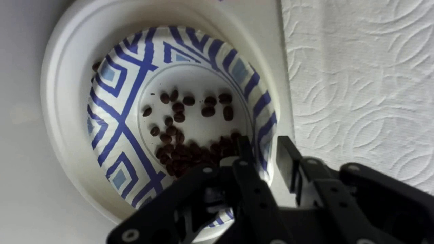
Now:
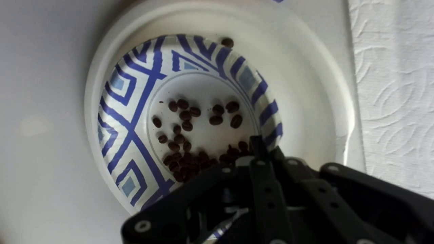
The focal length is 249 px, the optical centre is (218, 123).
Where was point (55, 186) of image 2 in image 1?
[18, 167]
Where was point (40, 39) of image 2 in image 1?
[7, 21]
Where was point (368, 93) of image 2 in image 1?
[299, 90]
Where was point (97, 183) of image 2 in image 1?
[57, 165]
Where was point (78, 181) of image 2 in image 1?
[39, 162]
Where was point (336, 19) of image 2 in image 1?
[271, 19]
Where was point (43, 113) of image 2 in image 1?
[9, 94]
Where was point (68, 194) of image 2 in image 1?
[30, 175]
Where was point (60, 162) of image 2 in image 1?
[23, 143]
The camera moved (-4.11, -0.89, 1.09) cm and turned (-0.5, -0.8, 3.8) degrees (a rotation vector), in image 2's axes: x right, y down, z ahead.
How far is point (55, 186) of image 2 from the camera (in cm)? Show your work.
Same point in image 1: (18, 167)
Lens distortion: small
With the camera's turn undone = (18, 167) rotated by (0.5, 0.8, -3.8) degrees = (27, 177)
Disparity in x = 27 - 55 = -28 px
Pixels from centre = 27 - 218 = -191 px
Depth = (focal length * move right - pixels from centre * move ahead) / disparity = (249 * (-4.11) - (-191) * 1.09) / (-28) = (-1023.39 - (-208.19)) / (-28) = -815.2 / (-28) = 29.1 cm
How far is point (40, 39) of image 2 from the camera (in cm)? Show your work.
Same point in image 1: (7, 21)
Lens distortion: small
With the camera's turn undone = (7, 21) rotated by (0.5, 0.8, -3.8) degrees = (6, 34)
Disparity in x = 6 - 40 = -34 px
Pixels from centre = 6 - 218 = -212 px
Depth = (focal length * move right - pixels from centre * move ahead) / disparity = (249 * (-4.11) - (-212) * 1.09) / (-34) = (-1023.39 - (-231.08)) / (-34) = -792.31 / (-34) = 23.3 cm
